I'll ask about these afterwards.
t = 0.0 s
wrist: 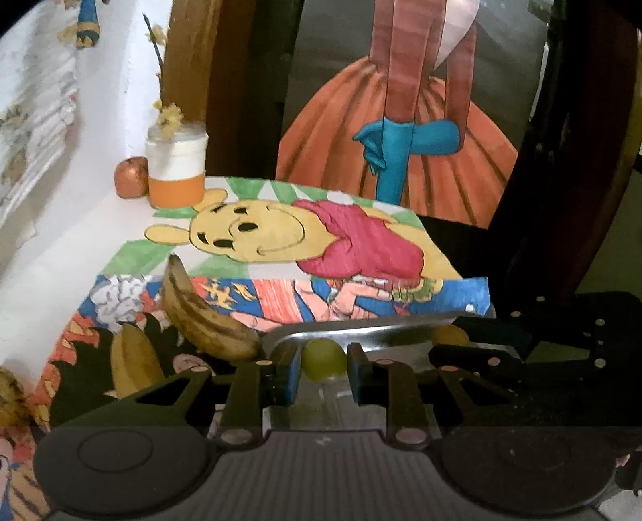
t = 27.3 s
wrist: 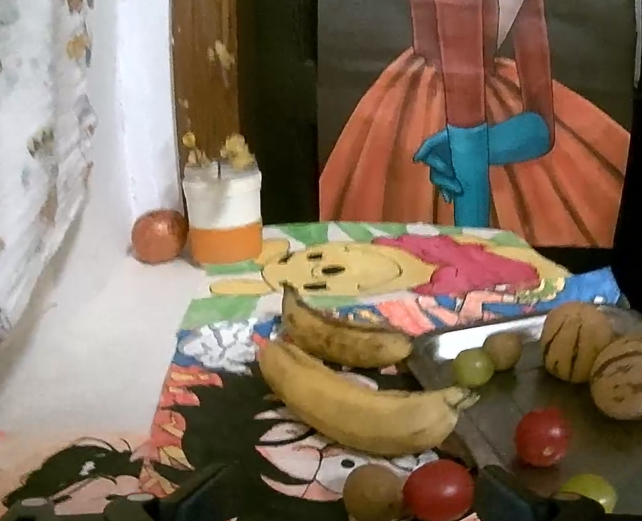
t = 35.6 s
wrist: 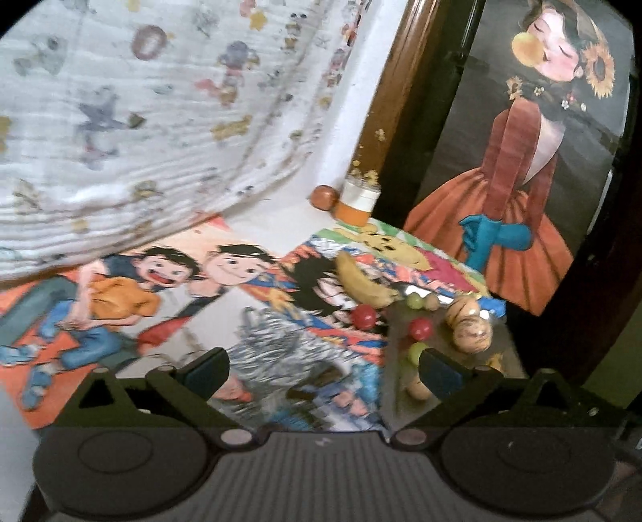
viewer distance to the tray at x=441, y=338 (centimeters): 36.8
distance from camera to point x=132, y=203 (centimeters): 24.8
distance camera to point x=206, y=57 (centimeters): 22.8
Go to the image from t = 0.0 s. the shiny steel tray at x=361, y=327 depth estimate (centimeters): 21.7
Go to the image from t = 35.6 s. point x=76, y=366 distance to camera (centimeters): 15.6
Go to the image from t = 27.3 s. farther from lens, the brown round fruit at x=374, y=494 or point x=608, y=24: point x=608, y=24
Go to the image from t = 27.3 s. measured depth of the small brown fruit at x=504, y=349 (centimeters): 29.8
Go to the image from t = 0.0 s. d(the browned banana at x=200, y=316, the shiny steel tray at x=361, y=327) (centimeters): 11.4
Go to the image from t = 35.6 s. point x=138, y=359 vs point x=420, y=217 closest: point x=138, y=359
